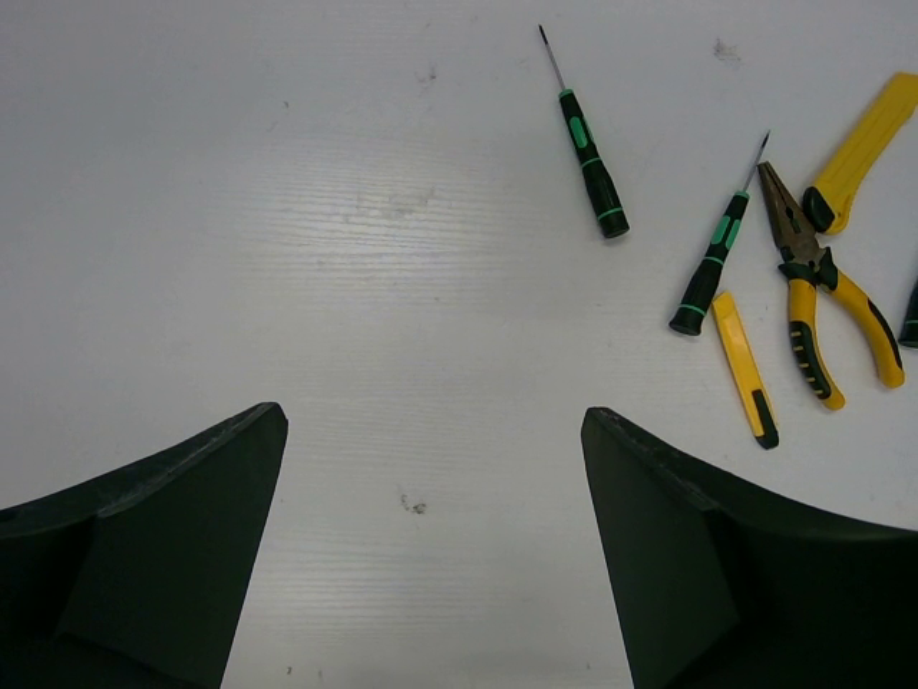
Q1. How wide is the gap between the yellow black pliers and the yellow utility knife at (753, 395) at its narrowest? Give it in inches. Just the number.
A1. 0.9

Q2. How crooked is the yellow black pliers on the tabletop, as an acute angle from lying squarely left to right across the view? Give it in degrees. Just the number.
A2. 70

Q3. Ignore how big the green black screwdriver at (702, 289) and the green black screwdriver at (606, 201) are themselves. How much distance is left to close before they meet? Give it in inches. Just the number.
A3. 1.9

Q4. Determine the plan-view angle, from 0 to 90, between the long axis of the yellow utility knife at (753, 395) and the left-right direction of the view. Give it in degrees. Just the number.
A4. 71

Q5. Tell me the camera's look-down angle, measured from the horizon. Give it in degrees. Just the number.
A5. 86

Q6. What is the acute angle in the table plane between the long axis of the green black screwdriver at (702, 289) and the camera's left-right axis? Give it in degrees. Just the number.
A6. 62

